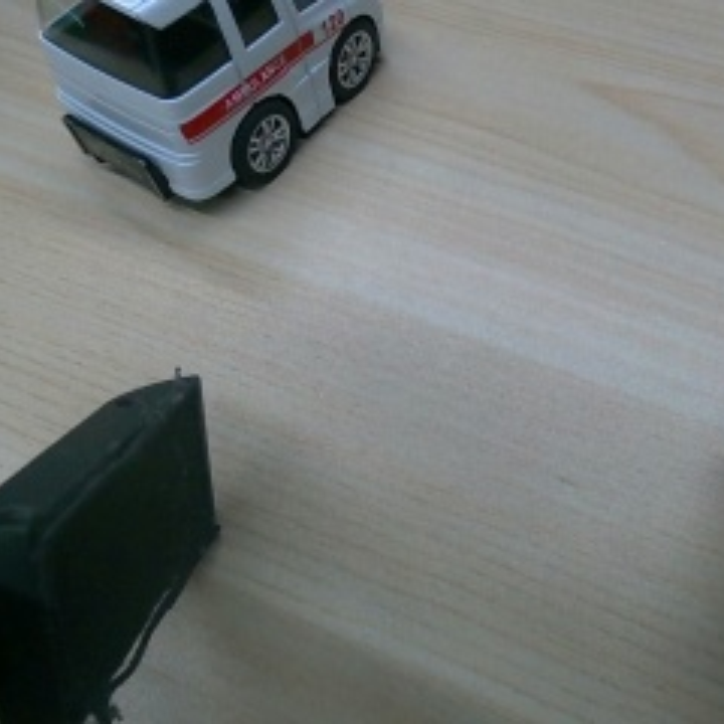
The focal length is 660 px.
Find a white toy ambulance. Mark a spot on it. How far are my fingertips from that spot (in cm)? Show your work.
Where the fingertips would meet: at (491, 400), depth ≈ 11.2 cm
White toy ambulance: at (197, 79), depth ≈ 10.8 cm
Ahead = object depth - fingertip depth = 10.8 - 11.2 = -0.4 cm
Right of the fingertips ≈ -4.9 cm
Down from the fingertips ≈ -5.3 cm
Straight-line distance = sqrt(ahead^2 + right^2 + down^2) = sqrt((-0.4)^2 + (-4.9)^2 + (-5.3)^2) = 7.2 cm
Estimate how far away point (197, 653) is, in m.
0.090
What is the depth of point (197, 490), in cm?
8.0
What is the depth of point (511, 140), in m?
0.136
